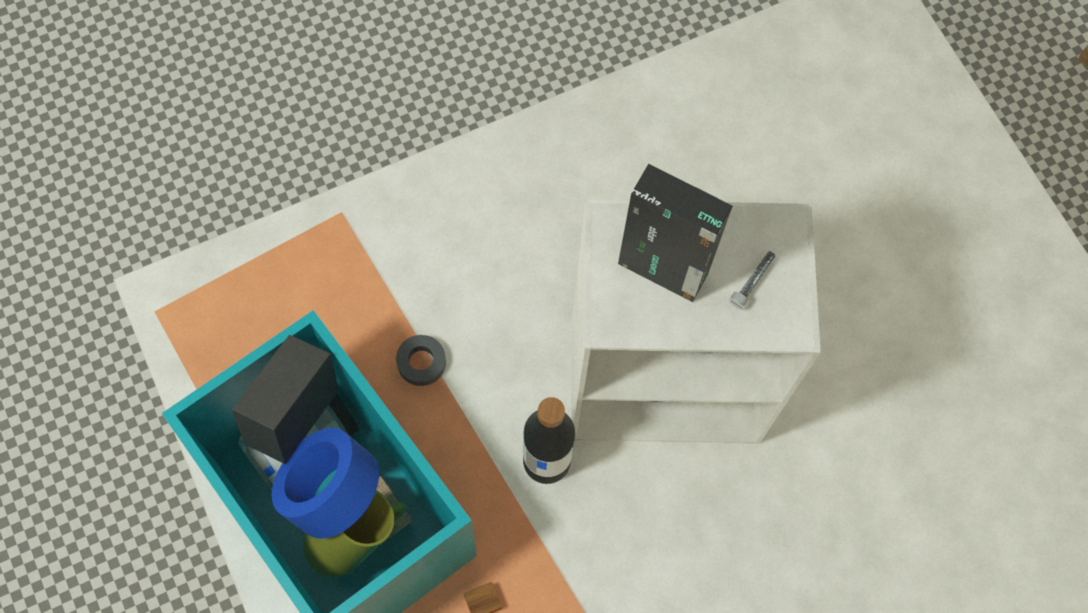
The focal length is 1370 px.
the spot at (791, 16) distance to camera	1.94m
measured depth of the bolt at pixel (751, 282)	1.39m
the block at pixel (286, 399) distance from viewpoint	1.47m
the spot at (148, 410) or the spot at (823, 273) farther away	the spot at (148, 410)
